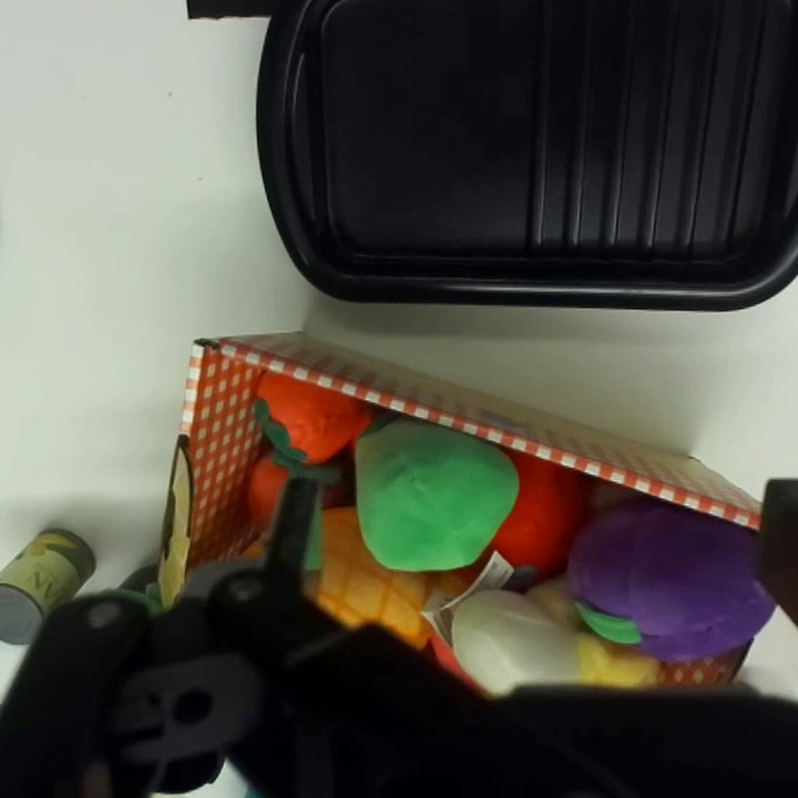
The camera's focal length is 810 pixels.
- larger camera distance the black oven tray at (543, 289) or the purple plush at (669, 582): The black oven tray
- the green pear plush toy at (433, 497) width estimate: 6.6 cm
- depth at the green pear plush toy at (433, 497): 32.0 cm
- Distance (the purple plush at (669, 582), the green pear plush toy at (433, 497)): 10.2 cm
